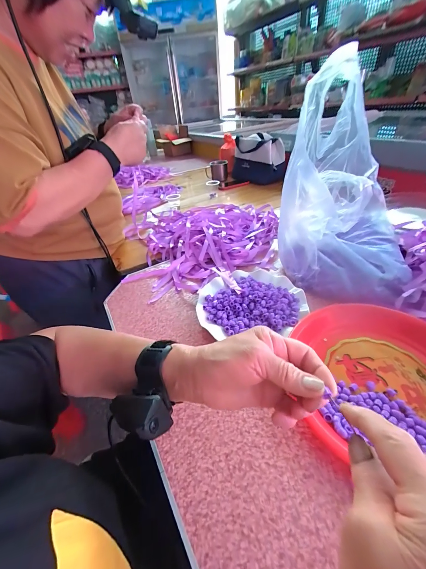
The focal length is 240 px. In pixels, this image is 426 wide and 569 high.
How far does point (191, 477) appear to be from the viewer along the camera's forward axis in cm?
24.8

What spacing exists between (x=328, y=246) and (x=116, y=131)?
0.50 metres

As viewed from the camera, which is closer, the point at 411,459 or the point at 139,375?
the point at 411,459

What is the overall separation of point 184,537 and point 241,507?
5.6 centimetres

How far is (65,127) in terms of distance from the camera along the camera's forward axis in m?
0.43

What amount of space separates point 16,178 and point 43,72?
0.751 ft

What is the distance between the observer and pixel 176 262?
0.55 meters

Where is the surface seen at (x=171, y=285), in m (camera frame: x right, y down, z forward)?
(-0.088, 0.003, 0.506)

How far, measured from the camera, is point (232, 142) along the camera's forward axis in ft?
4.15

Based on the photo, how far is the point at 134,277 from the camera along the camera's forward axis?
1.795ft

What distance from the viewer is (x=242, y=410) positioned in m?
0.29

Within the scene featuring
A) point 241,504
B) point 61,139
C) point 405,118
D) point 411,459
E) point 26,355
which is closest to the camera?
point 411,459

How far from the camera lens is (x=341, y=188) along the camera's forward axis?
49.3 cm

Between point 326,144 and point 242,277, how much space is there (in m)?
0.30

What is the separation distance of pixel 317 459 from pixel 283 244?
36.0cm

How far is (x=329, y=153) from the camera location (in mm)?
486

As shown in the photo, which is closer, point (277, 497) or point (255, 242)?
point (277, 497)

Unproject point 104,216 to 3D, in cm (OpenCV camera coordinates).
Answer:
(-26.2, -16.3, 57.6)

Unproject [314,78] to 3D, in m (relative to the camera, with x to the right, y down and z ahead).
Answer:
(0.146, -0.296, 0.344)

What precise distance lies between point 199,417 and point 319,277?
12.48 inches

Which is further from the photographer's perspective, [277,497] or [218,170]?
[218,170]

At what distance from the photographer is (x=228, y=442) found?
269mm

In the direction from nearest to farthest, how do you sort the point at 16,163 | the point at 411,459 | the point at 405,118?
the point at 411,459
the point at 16,163
the point at 405,118
